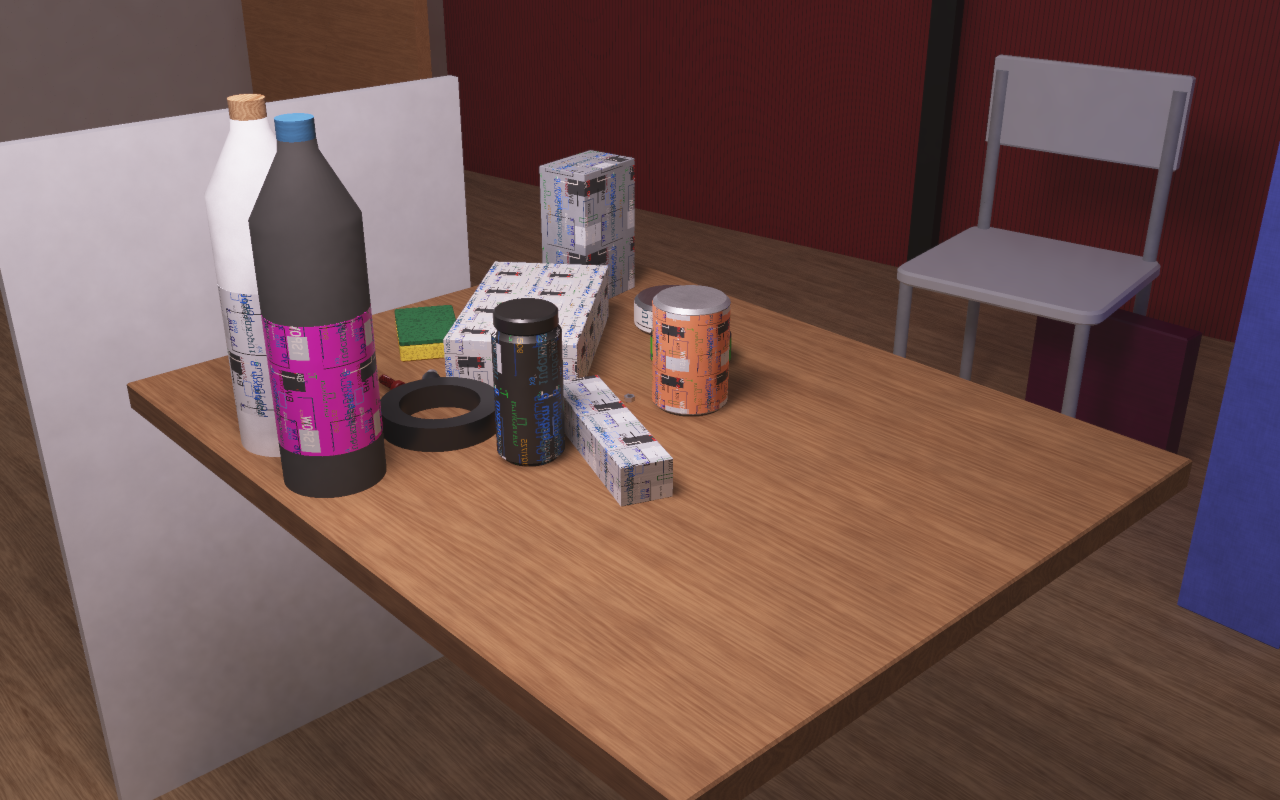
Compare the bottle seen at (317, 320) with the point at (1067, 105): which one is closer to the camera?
The bottle seen at (317, 320)
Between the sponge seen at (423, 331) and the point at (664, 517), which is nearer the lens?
The point at (664, 517)
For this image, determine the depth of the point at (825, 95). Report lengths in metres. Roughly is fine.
4.0 m
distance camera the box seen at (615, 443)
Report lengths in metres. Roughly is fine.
1.1 m
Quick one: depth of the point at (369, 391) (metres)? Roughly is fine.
1.0 m
